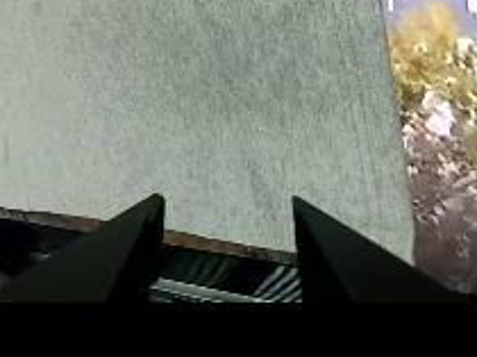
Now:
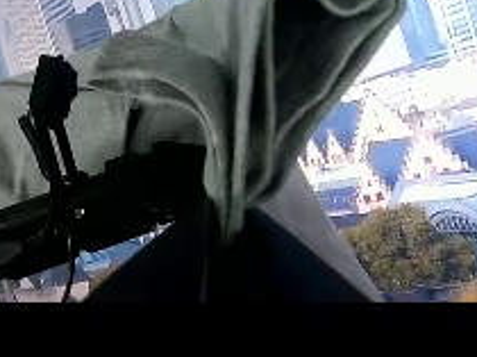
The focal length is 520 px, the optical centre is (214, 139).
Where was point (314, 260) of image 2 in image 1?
on the gripper
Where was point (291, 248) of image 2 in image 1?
on the gripper
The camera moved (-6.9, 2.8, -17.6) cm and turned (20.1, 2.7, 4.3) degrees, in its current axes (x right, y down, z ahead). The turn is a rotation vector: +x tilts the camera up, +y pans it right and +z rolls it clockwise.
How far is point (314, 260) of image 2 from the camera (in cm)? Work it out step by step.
Match in image 1: it moves with the camera, so can't triangulate
Depth by eye: about 14.0 cm
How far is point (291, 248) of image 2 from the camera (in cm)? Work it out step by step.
Match in image 1: it moves with the camera, so can't triangulate
Depth by eye: about 14.5 cm
